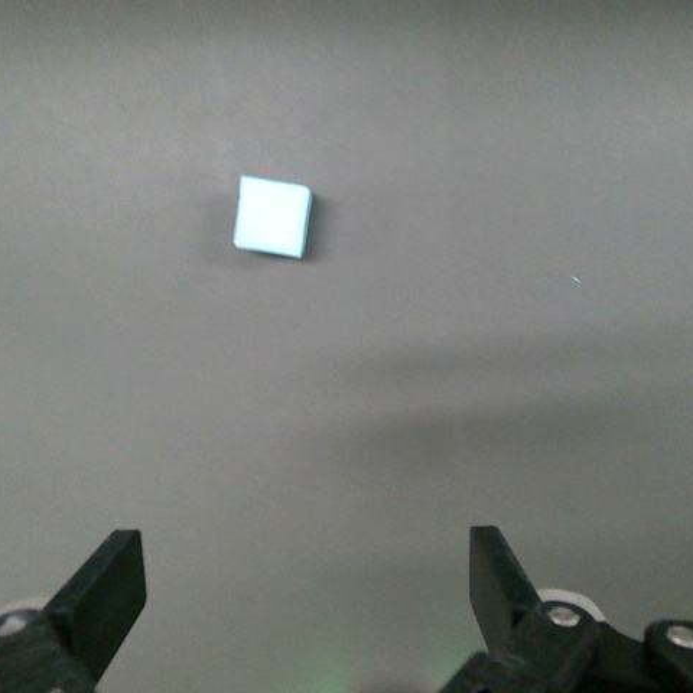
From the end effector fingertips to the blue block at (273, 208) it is 36.2 centimeters.
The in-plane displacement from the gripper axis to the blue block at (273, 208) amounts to 5.0 centimeters to the left and 15.6 centimeters up.
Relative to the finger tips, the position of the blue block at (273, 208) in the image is higher.
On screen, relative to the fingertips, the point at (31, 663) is lower.
